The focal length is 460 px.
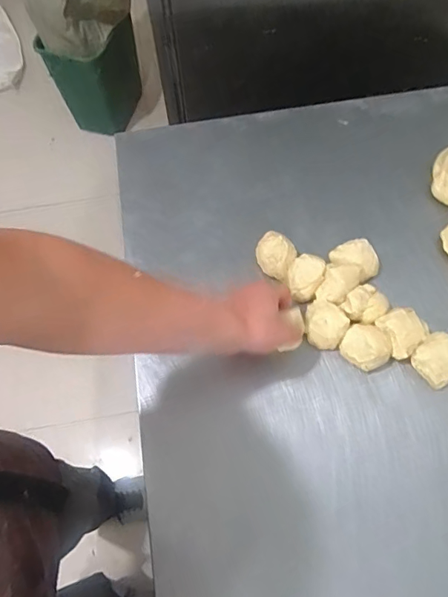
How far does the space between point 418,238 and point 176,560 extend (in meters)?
0.543

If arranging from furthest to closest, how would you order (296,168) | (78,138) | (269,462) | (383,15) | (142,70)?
(142,70) → (78,138) → (383,15) → (296,168) → (269,462)

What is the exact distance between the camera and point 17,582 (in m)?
0.527

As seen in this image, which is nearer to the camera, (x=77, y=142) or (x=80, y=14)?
(x=80, y=14)

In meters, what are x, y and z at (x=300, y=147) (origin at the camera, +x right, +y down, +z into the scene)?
(0.123, -0.244, 0.750)

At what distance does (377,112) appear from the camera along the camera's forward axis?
795mm

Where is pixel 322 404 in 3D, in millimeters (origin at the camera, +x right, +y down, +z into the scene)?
(126, 136, 595)

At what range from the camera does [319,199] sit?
0.716 meters

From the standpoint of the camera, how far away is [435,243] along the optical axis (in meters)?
0.676

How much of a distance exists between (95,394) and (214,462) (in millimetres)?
875

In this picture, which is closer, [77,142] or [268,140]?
[268,140]

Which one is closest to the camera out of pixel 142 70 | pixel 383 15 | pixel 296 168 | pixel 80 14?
pixel 296 168

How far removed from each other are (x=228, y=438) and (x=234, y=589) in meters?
0.169

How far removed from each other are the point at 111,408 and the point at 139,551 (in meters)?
0.389

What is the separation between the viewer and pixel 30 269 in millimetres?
331

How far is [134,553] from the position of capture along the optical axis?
123.0cm

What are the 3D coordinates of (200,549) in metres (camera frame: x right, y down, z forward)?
(-0.028, 0.301, 0.556)

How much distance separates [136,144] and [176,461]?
19.63 inches

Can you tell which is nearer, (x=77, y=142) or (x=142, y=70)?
(x=77, y=142)

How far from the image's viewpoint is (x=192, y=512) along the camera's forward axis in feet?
1.870

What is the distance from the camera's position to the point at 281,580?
1.761ft

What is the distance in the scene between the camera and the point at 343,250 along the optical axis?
25.57 inches

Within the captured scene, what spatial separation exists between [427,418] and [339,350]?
13.6cm
